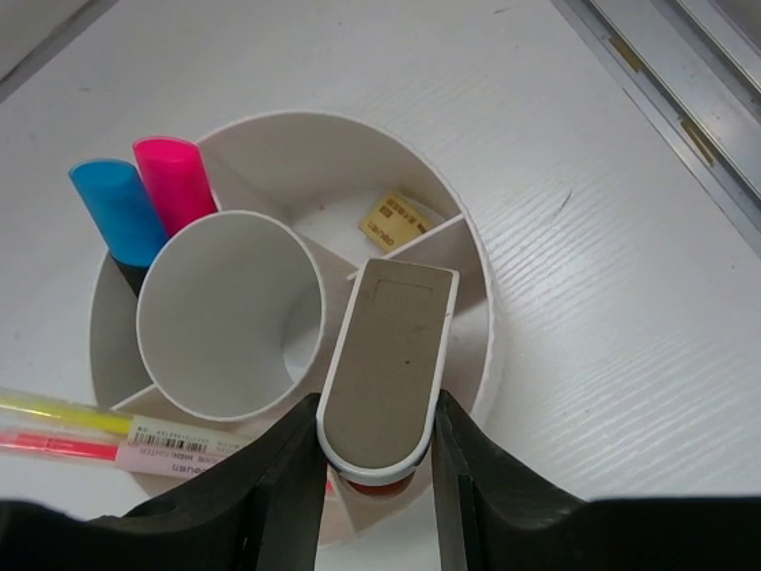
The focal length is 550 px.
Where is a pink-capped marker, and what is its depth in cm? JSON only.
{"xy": [169, 161], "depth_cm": 17.3}
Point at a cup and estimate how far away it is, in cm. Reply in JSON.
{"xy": [242, 302], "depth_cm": 20.0}
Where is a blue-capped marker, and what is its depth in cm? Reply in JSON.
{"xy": [111, 191], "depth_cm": 16.7}
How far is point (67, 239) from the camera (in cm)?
32.5
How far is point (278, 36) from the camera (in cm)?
30.3
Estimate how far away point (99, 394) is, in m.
0.195
